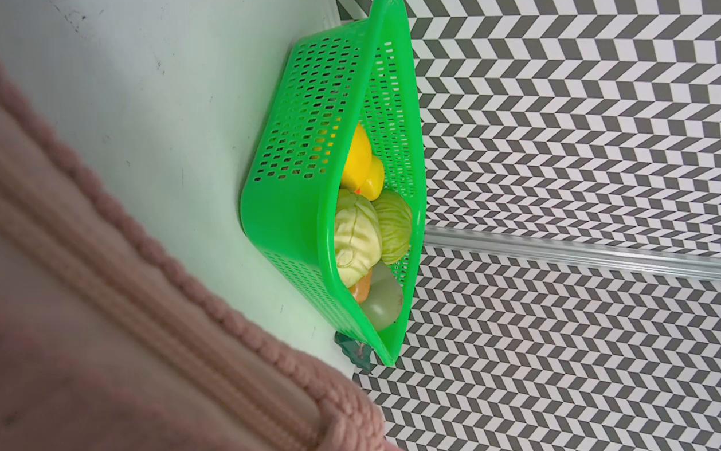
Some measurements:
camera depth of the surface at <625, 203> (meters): 0.653
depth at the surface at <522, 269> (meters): 0.802
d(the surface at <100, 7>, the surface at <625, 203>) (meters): 0.724
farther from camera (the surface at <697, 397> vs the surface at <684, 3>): surface at <697, 397>
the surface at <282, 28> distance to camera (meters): 0.369
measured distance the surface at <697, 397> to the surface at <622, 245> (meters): 0.277
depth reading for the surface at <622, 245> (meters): 0.749
